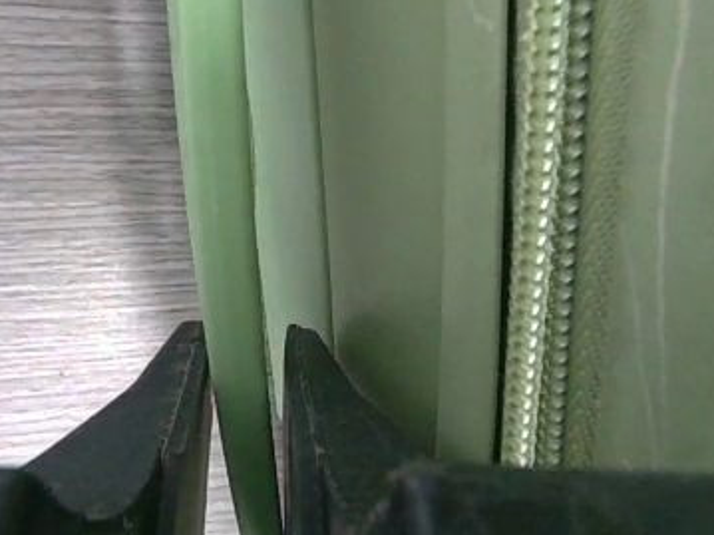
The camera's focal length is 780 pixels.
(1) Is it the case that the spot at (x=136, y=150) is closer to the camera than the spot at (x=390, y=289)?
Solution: Nope.
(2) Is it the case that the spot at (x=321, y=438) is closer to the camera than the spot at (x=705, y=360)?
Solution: Nope.
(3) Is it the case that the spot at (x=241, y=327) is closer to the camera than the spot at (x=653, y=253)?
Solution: Nope.
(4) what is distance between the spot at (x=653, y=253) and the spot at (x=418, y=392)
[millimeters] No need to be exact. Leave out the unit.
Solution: 52
